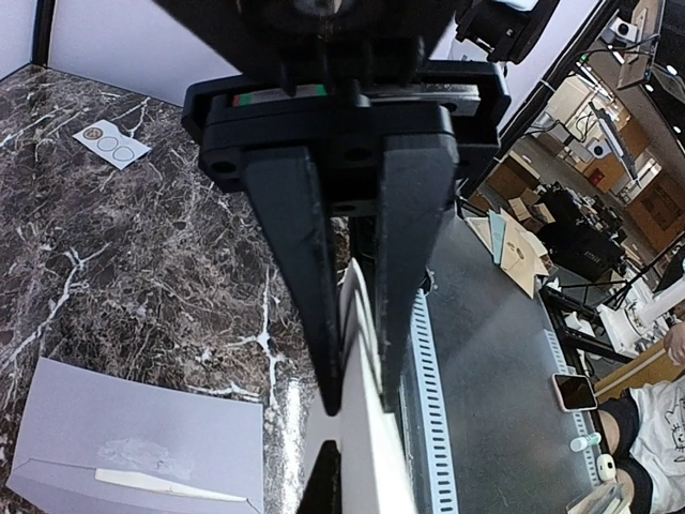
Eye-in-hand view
Question: From where the camera stands, is pixel [447, 343] or pixel [518, 159] closer? Answer in a sentence.
Answer: Pixel [447, 343] is closer to the camera.

Question: Which of these is closer to the viewer: pixel [483, 307] or pixel [117, 494]? Tell me briefly.
Answer: Should be pixel [117, 494].

Question: Estimate depth: pixel [35, 331]. I need it in m. Tell me briefly.
Answer: Looks like 0.262 m.

